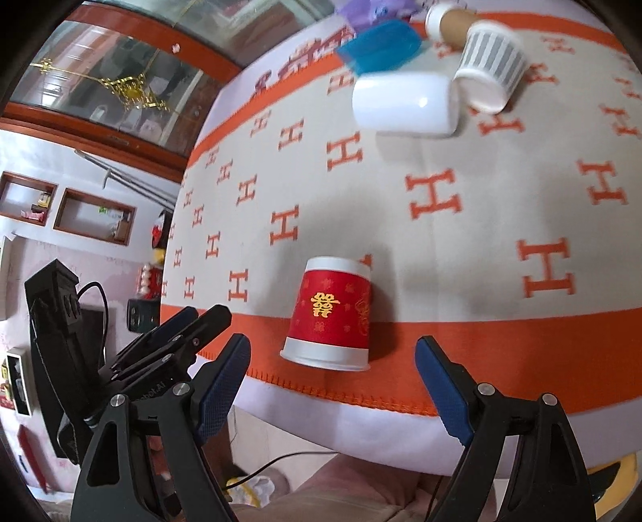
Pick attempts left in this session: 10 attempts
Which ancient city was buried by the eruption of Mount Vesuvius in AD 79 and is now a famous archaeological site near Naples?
The city was Pompeii.

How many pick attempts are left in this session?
10 attempts

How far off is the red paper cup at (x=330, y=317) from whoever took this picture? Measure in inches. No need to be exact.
about 7 in

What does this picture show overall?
A wide-angle view past black gripper jaws shows several cups on a table with a cream and orange cloth patterned with the letter H, in an indoor room.

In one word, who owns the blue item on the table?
Unknown

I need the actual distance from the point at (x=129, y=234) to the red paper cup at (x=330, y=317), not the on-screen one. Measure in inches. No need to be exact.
about 71 in

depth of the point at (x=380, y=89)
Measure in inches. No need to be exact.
about 7 in

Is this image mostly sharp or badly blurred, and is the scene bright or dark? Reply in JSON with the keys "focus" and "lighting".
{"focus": "mostly sharp", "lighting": "bright"}

